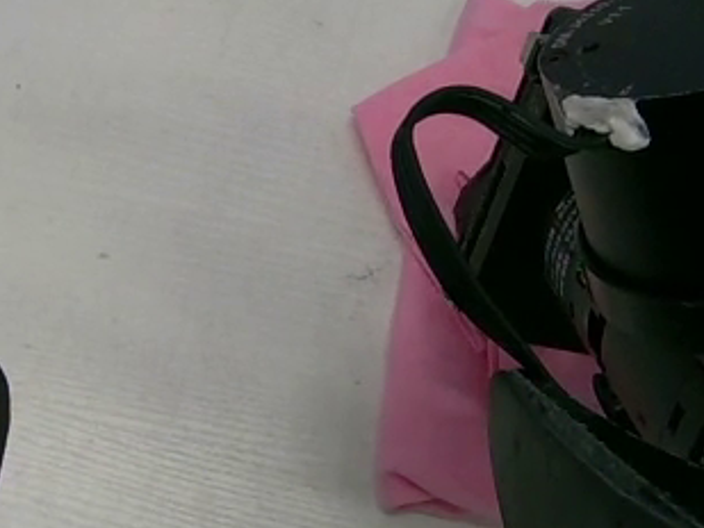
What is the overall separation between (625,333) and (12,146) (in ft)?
0.903

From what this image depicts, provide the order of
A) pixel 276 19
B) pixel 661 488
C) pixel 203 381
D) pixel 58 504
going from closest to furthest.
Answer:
pixel 661 488 < pixel 58 504 < pixel 203 381 < pixel 276 19

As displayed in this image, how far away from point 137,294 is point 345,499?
11.4cm

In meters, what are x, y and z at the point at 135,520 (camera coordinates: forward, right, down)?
(0.320, -0.079, 0.093)

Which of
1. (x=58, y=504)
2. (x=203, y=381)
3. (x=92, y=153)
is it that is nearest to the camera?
(x=58, y=504)

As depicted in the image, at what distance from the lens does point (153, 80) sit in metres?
0.390

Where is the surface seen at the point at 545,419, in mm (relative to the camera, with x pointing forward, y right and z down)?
(121, 26, 21)

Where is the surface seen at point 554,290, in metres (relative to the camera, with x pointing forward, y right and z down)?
(0.254, 0.056, 0.007)

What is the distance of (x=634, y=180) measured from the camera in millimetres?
159

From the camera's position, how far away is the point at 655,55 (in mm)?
158

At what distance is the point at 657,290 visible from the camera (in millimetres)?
172

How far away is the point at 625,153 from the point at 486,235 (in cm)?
12.0

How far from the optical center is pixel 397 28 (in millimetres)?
419

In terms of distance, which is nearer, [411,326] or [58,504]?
[58,504]

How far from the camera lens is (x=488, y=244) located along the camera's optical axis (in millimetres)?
274

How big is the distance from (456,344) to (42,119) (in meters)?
0.198

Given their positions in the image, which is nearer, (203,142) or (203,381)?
(203,381)

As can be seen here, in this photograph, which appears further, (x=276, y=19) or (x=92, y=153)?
(x=276, y=19)

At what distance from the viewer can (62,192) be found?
1.193 ft

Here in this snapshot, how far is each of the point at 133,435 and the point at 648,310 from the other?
0.710 feet

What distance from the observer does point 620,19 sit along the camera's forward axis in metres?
0.174

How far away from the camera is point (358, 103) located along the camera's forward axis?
40.1 cm

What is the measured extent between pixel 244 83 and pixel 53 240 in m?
0.109
